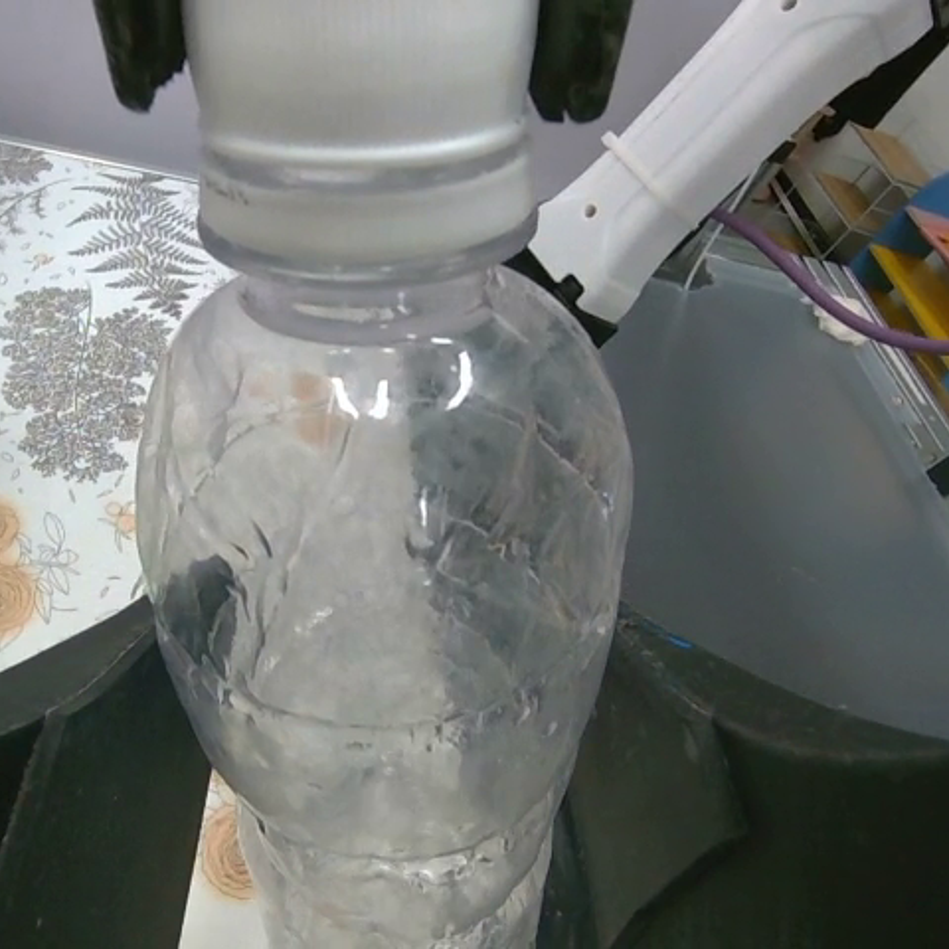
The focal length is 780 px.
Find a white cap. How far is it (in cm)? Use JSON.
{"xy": [364, 119], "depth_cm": 5.7}
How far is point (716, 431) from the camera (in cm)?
64.0
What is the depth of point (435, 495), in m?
0.070
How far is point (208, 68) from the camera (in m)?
0.059
